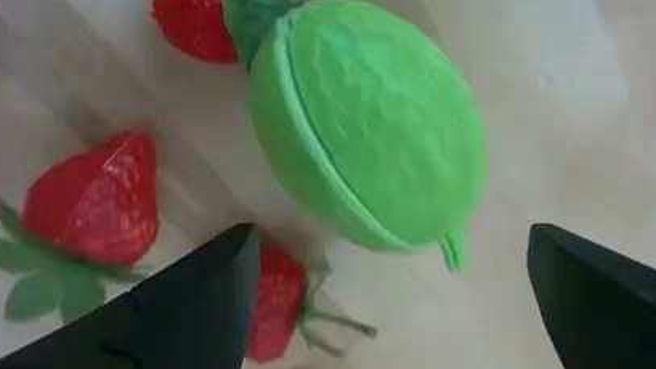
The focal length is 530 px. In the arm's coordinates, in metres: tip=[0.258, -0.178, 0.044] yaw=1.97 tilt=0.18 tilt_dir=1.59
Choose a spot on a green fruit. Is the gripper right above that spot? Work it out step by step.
Green fruit: pixel (366, 113)
Where the gripper would land: (396, 217)
Gap right in the image ≈ -0.007 m
Gap up in the image ≈ 0.025 m
Image right, in the arm's axes = (cos(yaw), sin(yaw)) = (cos(1.97), sin(1.97)) = (-0.389, 0.921)
Image up, in the arm's axes = (-sin(yaw), cos(yaw)) = (-0.921, -0.389)
Move = gap right × image right + gap up × image up = -0.007 × (-0.389, 0.921) + 0.025 × (-0.921, -0.389) = (-0.020, -0.016) m
Target = tip + move = (0.258, -0.178) + (-0.020, -0.016) = (0.238, -0.194) m
Length of the move = √((-0.020)² + (-0.016)²) = 0.026 m
Lined up (within 0.02 m)? 0.026 ≥ 0.02, so no
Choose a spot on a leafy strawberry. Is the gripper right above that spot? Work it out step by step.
Leafy strawberry: pixel (284, 308)
Where the gripper would land: (396, 217)
Gap right in the image ≈ -0.027 m
Gap up in the image ≈ -0.038 m
Image right, in the arm's axes = (cos(yaw), sin(yaw)) = (cos(1.97), sin(1.97)) = (-0.389, 0.921)
Image up, in the arm's axes = (-sin(yaw), cos(yaw)) = (-0.921, -0.389)
Move = gap right × image right + gap up × image up = -0.027 × (-0.389, 0.921) + (-0.038) × (-0.921, -0.389) = (0.046, -0.010) m
Target = tip + move = (0.258, -0.178) + (0.046, -0.010) = (0.304, -0.188) m
Length of the move = √(0.046² + (-0.010)²) = 0.047 m
Lined up (within 0.02 m)? 0.047 ≥ 0.02, so no
